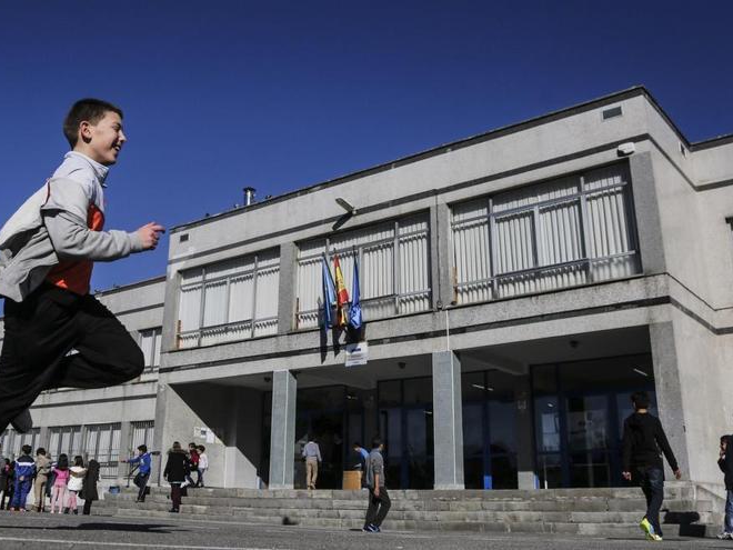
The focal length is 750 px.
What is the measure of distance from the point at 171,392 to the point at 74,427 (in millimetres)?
9267

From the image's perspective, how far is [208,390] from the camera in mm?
25400

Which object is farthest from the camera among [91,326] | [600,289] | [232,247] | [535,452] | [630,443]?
[232,247]

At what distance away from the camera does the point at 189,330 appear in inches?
991

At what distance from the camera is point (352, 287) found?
2107 cm

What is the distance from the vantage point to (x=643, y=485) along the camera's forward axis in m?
9.95

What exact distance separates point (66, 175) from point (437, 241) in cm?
1598

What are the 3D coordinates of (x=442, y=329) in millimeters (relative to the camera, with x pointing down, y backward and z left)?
(1369, -18991, -1907)

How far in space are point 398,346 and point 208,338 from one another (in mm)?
7750

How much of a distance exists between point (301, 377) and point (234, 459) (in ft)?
14.7

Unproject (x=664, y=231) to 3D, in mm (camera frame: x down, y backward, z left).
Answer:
(-931, -16416, -6394)

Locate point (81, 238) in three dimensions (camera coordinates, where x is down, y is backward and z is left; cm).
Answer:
(-20, -396, 153)

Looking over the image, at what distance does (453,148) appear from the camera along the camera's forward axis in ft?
65.6

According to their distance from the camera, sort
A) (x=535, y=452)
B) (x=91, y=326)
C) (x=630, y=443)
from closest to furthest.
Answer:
(x=91, y=326), (x=630, y=443), (x=535, y=452)

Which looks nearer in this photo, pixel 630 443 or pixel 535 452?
pixel 630 443

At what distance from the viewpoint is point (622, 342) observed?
58.7 feet

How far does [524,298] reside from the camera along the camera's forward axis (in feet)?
58.2

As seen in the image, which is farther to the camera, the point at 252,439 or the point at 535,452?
the point at 252,439

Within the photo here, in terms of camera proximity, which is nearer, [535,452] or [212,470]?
[535,452]

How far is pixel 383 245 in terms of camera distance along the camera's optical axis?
21.2 m

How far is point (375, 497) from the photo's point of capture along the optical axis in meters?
12.9

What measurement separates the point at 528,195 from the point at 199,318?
11869 mm

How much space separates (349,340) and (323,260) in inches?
108
